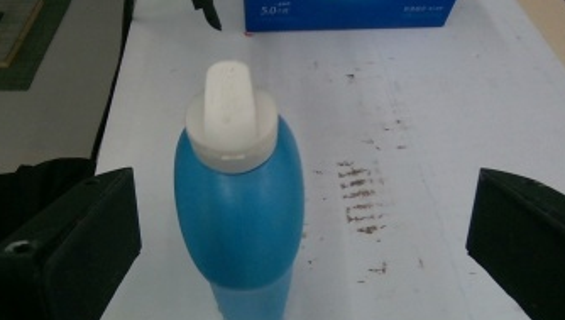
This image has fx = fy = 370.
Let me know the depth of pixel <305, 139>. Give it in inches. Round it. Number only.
14
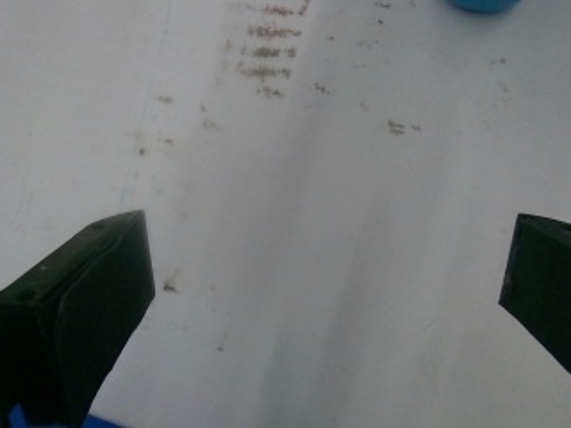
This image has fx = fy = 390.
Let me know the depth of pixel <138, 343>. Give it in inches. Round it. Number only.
8
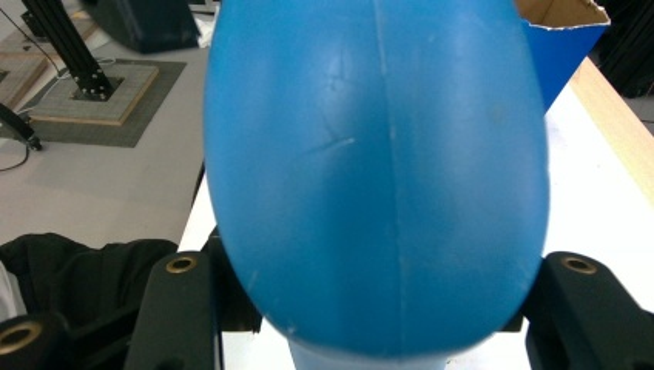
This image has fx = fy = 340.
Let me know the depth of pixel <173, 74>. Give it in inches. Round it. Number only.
63
